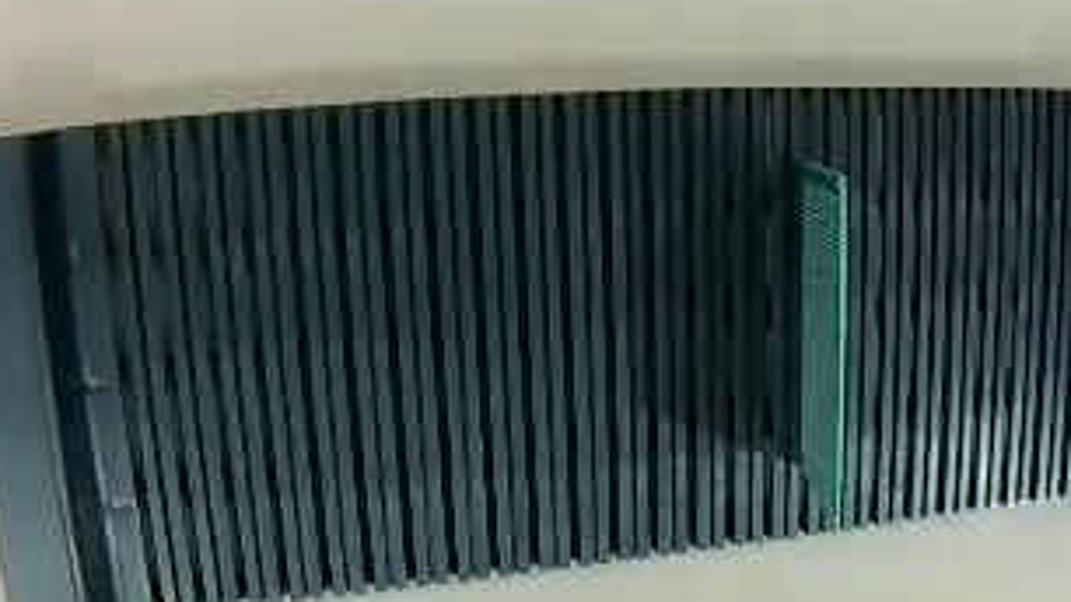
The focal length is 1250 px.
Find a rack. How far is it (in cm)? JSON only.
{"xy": [449, 348], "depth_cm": 44.1}
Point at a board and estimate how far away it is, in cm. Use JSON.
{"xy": [824, 334], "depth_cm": 44.1}
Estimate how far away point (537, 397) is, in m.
0.45
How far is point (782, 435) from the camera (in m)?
0.49
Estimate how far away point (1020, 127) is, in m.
0.48
